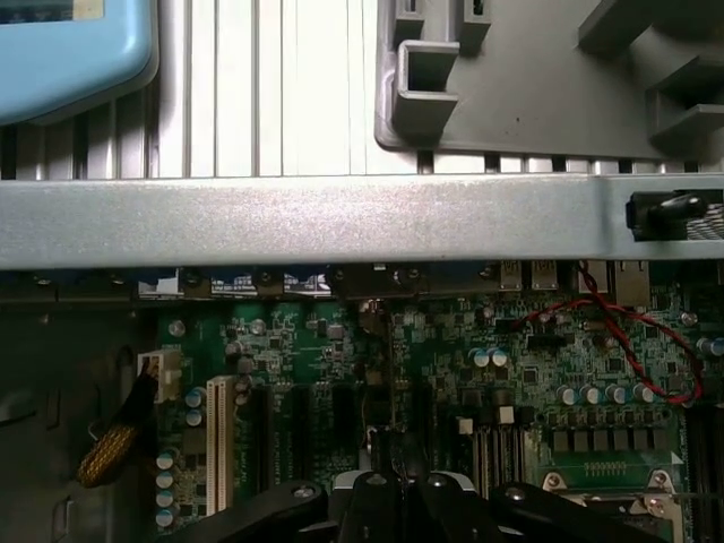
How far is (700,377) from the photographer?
0.233m

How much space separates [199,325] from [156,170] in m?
0.095

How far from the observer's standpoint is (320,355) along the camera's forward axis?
23.0cm

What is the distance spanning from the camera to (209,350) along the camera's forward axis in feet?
0.751

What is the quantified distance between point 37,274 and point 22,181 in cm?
4.6

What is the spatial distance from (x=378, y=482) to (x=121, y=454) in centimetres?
10.9

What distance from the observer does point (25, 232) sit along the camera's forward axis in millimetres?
80

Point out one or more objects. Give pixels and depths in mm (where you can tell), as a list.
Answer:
- red wires (634,350)
- gpu (379,372): 230 mm

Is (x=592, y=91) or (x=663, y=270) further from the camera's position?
(x=592, y=91)

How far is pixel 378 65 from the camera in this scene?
260 millimetres

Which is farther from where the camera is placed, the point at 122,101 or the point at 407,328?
the point at 122,101

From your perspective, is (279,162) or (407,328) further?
(279,162)

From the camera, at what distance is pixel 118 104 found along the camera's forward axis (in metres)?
0.254

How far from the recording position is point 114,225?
0.265ft

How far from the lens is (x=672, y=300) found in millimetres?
236

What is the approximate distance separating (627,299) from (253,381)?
7.30 inches

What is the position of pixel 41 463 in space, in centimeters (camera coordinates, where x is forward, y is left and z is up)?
(15.4, 11.2, -6.5)

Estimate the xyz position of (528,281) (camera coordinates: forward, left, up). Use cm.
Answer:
(22.3, -8.4, -0.2)
